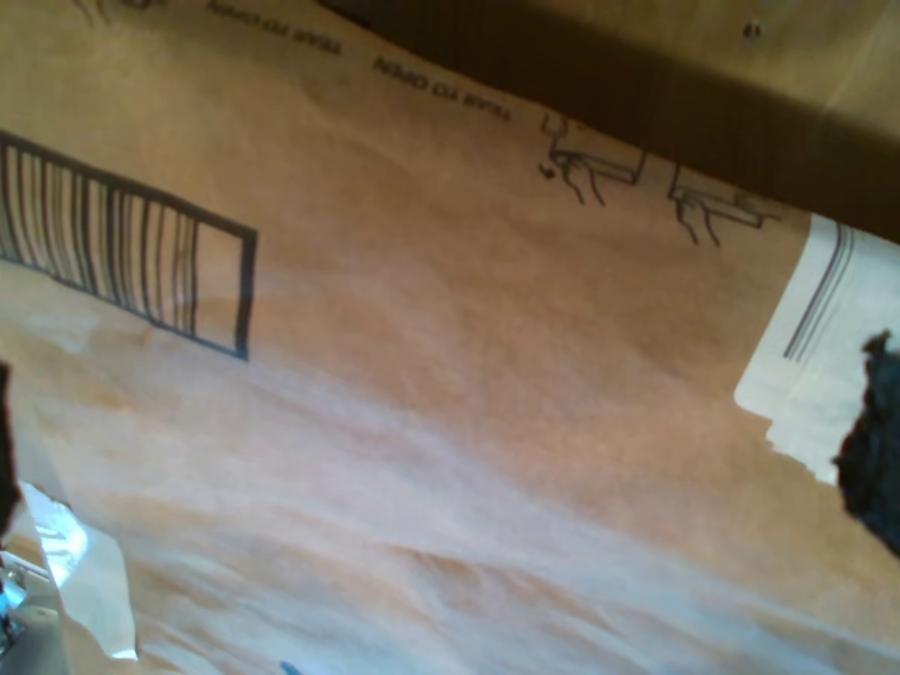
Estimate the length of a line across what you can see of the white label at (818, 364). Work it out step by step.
Real span ≈ 4.3 cm
Endpoints: (780, 452), (875, 236)
Span in the image = √((875 - 780)² + (452 - 236)²) = 236 px
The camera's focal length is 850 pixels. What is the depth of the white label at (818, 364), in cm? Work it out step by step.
Depth = focal length × real span / span in the image = 850 × 4.3 / 236 = 15.5 cm
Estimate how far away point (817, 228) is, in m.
0.152
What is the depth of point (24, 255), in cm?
19.9
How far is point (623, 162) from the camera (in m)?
0.154
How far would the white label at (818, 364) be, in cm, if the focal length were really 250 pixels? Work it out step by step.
Depth = focal length × real span / span in the image = 250 × 4.3 / 236 = 4.6 cm
